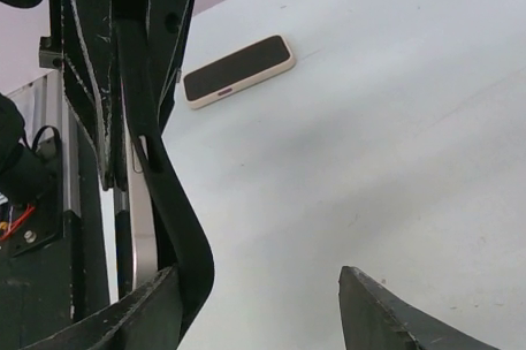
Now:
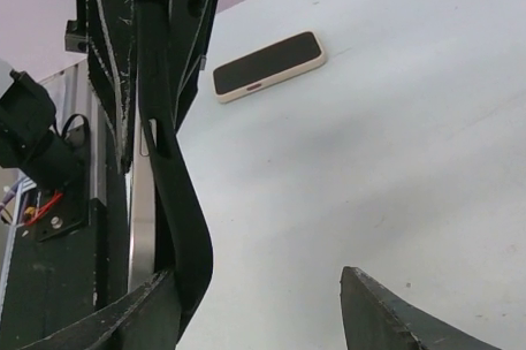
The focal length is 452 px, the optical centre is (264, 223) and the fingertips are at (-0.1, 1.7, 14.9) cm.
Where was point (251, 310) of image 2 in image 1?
[233, 313]
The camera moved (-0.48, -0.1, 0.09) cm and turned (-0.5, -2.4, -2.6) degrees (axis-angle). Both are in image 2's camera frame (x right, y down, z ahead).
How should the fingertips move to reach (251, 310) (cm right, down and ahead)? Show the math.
In image 1: (233, 313)
Lens distortion: small
With the camera's turn undone = (233, 313) rotated by (0.5, 2.4, 2.6) degrees = (248, 308)
Shift in x = 248 - 251 = -3 px, too small to triangulate
Depth by eye ≈ 39.9 cm
Right of the camera = (x - centre x) × depth / focal length = (251 - 264) × 39.9 / 452 = -1.1 cm
Down from the camera = (y - centre y) × depth / focal length = (310 - 223) × 39.9 / 452 = 7.7 cm
From the fingertips = (right, down, depth) - fingertips = (-1.1, 7.7, 39.9) - (-0.1, 1.7, 14.9) = (-1.0, 6.0, 25.0) cm
Between the fingers? no
